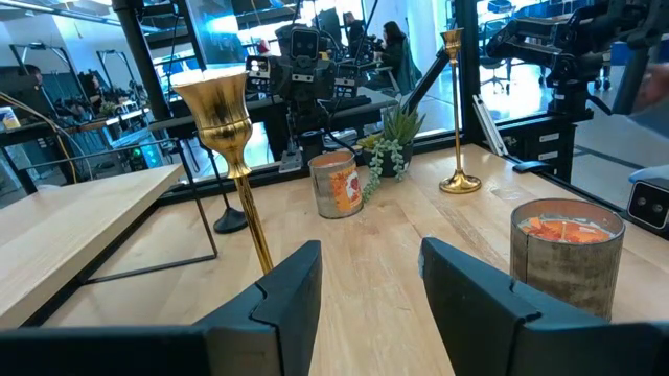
* **pixel [537, 148] distance from viewpoint (cm):** 73.2
* **real distance pixel [506, 263] to pixel [467, 161] (cm):** 34.6
* **camera range to pixel [506, 263] (cm):** 36.3
